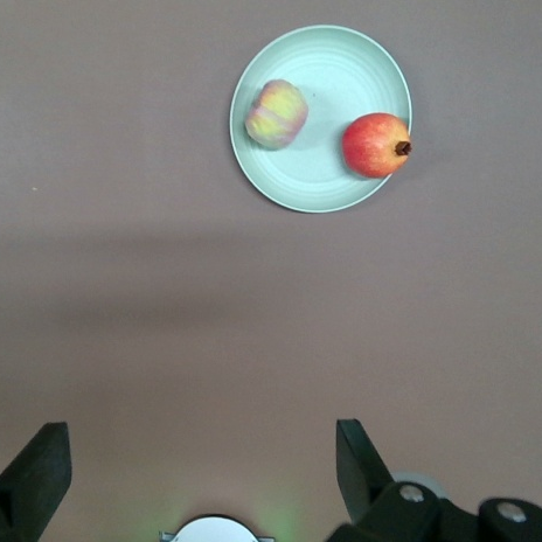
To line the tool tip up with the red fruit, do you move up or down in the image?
up

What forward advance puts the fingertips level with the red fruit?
approx. 364 millimetres

